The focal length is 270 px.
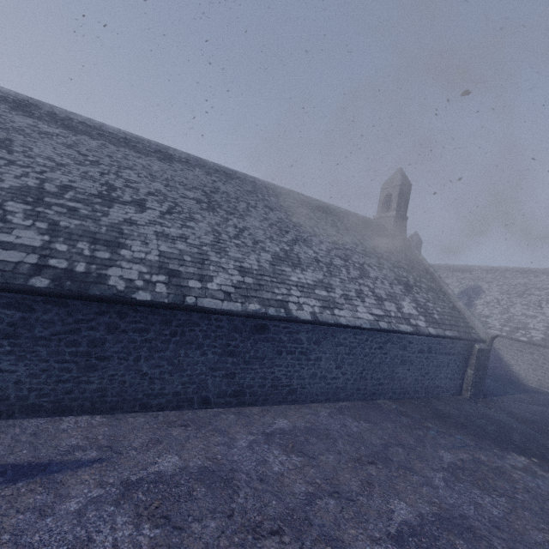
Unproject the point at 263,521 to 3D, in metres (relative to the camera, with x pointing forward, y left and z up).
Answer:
(4.57, 0.18, -4.12)

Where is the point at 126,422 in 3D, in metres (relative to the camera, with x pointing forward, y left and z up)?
(6.53, 3.52, -3.52)

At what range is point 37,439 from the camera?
5.46m

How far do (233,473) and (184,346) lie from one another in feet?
10.6

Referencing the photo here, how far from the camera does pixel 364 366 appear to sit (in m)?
10.4

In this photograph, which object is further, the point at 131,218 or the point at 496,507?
the point at 131,218

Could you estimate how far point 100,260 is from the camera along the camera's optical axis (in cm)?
696

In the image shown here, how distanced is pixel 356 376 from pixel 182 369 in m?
6.38

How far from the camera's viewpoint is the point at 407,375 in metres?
11.6

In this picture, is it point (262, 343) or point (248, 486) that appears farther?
point (262, 343)

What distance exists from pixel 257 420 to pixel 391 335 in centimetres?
633

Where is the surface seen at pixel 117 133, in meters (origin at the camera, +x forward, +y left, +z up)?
(11.72, 6.68, 6.02)

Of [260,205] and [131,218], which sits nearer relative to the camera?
[131,218]

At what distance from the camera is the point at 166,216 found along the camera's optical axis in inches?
366

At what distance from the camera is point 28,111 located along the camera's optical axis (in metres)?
10.2

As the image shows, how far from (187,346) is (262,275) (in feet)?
11.0

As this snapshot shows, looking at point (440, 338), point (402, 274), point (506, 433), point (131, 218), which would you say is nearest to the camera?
point (131, 218)

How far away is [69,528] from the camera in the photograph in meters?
3.89

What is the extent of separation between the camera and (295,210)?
14266mm

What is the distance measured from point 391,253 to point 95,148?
49.5 feet

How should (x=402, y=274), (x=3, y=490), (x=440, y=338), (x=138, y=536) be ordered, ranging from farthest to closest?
(x=402, y=274) → (x=440, y=338) → (x=3, y=490) → (x=138, y=536)

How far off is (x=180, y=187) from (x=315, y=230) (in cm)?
645

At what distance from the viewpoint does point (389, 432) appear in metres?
8.41
